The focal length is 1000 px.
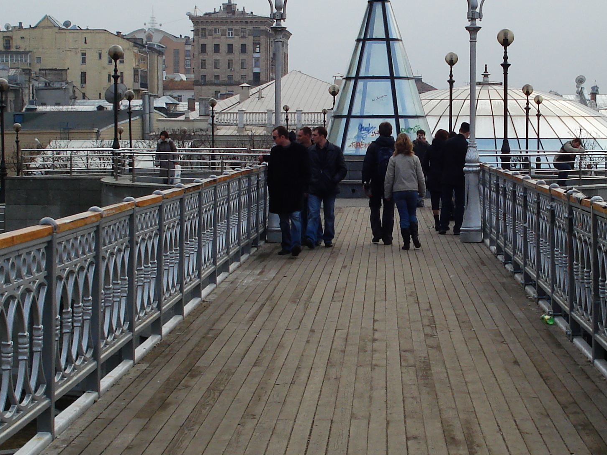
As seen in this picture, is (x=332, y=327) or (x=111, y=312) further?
(x=332, y=327)

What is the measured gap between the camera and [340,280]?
11.2 meters

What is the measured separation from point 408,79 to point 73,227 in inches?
818

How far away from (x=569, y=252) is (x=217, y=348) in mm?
2965

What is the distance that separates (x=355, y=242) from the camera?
15111 mm

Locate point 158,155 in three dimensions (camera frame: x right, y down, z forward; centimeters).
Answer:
(-341, -172, 2396)

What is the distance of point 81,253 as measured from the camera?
5.99 m

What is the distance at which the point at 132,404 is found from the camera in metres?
6.31

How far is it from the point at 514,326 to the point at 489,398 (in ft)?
7.95

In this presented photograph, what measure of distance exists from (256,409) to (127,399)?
86 cm

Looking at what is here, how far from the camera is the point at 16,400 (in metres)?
5.03

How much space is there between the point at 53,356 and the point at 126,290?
1.69 m

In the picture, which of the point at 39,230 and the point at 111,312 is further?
the point at 111,312

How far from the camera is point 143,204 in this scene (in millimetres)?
7561

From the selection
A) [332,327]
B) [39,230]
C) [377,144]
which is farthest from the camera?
[377,144]

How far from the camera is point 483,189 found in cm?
1599

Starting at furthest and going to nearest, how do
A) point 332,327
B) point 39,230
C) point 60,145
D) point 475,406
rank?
point 60,145 > point 332,327 > point 475,406 > point 39,230

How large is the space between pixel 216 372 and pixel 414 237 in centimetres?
716

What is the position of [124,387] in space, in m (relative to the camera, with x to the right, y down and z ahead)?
(-1.15, 1.04, 6.72)

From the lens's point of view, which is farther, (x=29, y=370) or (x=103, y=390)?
(x=103, y=390)

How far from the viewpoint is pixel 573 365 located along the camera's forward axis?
721 centimetres

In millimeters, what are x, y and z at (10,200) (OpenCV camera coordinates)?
(-7682, -734, 27144)

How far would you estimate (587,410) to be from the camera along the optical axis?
19.7 ft
